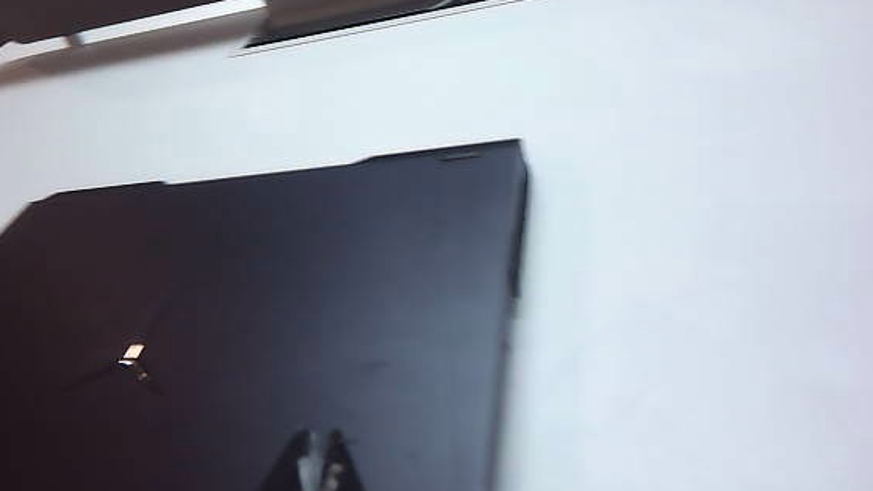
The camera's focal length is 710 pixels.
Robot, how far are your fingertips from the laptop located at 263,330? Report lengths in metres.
0.257m
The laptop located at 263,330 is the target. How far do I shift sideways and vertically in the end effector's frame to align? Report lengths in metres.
0.052m left / 0.170m down
